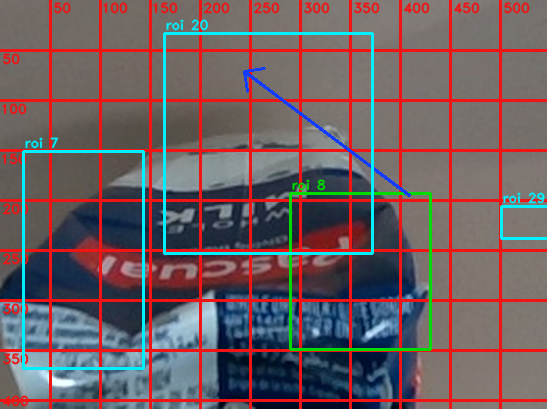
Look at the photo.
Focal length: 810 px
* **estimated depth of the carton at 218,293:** 13.5 cm
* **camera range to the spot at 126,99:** 43.9 cm
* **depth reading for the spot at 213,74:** 43.5 cm
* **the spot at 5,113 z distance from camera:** 44.1 cm
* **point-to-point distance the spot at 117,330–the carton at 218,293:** 1.7 cm
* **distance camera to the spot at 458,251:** 48.2 cm
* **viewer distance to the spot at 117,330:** 12.9 cm
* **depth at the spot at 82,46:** 42.7 cm
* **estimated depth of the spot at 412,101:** 44.4 cm
